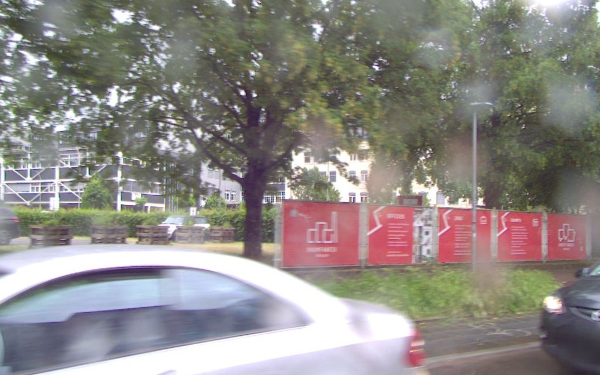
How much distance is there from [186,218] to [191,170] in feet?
27.7

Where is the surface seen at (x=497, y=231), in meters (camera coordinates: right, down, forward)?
(5.80, 1.29, 16.67)

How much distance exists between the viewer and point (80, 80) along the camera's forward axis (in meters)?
7.25

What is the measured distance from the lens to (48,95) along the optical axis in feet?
46.0

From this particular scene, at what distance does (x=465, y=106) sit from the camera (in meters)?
19.0

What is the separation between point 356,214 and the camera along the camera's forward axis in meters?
13.3

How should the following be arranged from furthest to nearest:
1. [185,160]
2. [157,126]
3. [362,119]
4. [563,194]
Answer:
1. [563,194]
2. [185,160]
3. [157,126]
4. [362,119]

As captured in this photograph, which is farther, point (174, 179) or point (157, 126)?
point (174, 179)

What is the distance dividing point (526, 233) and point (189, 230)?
48.8 feet

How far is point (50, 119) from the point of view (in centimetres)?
1625

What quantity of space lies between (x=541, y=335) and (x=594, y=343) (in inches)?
18.4

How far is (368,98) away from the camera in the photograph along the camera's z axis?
1048 cm

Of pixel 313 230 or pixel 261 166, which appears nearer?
pixel 313 230

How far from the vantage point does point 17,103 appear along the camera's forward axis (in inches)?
676

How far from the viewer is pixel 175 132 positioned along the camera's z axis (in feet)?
54.2

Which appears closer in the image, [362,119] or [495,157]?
[362,119]

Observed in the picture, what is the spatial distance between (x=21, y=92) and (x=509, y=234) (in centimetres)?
1595

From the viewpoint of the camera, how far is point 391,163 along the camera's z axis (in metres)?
21.5

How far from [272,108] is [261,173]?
282 cm

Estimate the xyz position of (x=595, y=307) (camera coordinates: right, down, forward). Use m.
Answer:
(2.90, 1.15, 5.61)

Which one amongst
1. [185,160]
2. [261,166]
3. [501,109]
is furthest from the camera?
[185,160]

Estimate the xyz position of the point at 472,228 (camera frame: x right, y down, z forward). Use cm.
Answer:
(485, 115, 1588)

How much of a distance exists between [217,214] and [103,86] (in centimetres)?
2461
